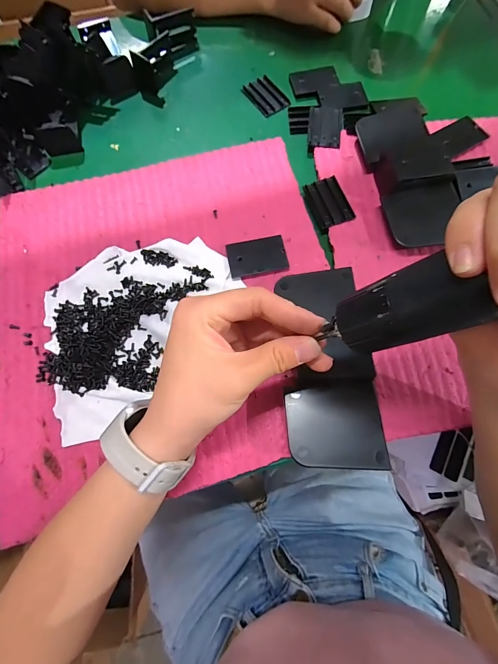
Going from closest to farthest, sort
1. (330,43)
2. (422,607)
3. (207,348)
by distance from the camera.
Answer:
(207,348) < (422,607) < (330,43)

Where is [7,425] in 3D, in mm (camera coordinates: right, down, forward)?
(-205, 79, 274)

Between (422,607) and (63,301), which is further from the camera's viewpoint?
(422,607)

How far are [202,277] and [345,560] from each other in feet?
1.137

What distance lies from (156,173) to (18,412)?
0.270 meters

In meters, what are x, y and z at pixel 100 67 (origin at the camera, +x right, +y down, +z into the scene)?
(-0.171, -0.304, 0.370)

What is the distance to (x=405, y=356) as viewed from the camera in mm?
281

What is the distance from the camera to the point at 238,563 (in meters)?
0.406

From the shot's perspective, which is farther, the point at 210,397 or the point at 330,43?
the point at 330,43

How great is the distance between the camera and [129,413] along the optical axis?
8.32 inches

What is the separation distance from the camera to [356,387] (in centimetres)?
24.8

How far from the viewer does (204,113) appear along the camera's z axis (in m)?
0.384

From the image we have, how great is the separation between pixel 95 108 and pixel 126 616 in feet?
2.921

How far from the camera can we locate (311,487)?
0.454 m

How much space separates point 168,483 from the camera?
204 millimetres

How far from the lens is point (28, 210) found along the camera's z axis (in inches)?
13.38

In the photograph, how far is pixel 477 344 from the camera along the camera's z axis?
0.474ft

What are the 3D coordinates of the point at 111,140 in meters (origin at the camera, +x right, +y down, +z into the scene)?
(-0.158, -0.221, 0.372)

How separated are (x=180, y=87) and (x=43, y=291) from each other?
0.988 ft

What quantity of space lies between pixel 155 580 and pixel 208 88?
65.8 cm

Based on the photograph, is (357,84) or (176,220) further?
(357,84)

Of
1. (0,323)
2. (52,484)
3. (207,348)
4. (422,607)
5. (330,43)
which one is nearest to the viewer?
(207,348)

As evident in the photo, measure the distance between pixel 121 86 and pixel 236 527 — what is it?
58.1 cm
